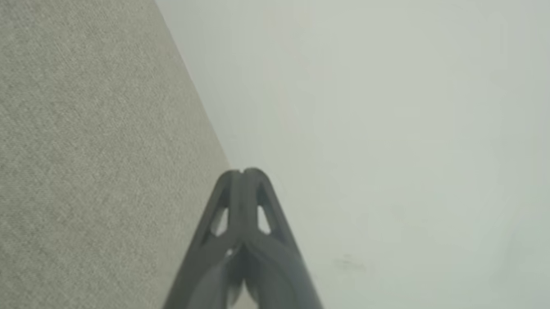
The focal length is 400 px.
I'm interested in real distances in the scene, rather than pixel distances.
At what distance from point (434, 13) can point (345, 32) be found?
0.387ft

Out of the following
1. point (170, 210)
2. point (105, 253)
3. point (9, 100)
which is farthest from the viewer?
point (170, 210)

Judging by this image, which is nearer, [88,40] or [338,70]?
[88,40]

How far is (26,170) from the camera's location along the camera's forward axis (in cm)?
17.3

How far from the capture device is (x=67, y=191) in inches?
7.62

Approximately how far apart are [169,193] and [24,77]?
13.0cm

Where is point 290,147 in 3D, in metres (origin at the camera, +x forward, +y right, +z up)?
(0.702, 0.027, 0.013)

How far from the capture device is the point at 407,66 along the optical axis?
1.931 ft

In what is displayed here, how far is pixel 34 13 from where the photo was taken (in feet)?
0.628

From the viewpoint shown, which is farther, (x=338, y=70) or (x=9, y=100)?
(x=338, y=70)

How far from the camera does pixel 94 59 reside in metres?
0.232

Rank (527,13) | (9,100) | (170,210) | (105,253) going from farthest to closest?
(527,13) → (170,210) → (105,253) → (9,100)

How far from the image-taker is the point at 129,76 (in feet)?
0.866

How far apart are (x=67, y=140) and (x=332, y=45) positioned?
453 mm

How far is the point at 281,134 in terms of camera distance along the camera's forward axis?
0.690 metres

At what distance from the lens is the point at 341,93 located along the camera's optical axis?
62.6cm

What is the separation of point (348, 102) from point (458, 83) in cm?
16.1

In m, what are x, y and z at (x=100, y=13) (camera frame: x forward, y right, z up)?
(0.247, -0.110, 0.089)

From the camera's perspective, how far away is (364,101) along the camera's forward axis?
0.628 m

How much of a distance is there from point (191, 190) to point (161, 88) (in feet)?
0.275

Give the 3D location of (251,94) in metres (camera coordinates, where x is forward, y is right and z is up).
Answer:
(0.660, -0.039, 0.099)

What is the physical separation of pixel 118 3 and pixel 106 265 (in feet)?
0.576
